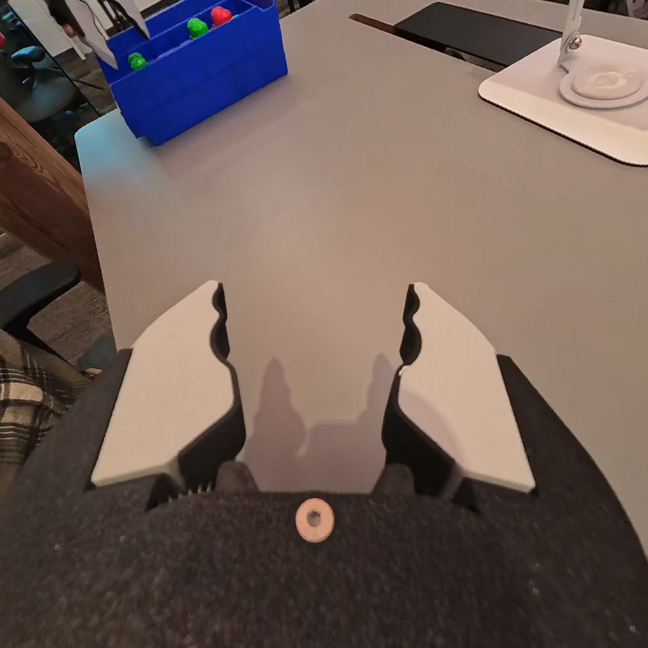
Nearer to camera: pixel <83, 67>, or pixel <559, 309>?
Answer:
Pixel <559, 309>.
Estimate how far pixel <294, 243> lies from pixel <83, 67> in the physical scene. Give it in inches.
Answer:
181.6 inches.
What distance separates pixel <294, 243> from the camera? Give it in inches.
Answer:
13.5 inches.
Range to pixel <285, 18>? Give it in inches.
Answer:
24.9 inches.
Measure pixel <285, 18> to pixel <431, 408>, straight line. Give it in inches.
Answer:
35.1 inches.
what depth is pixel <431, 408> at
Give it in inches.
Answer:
2.9 inches.
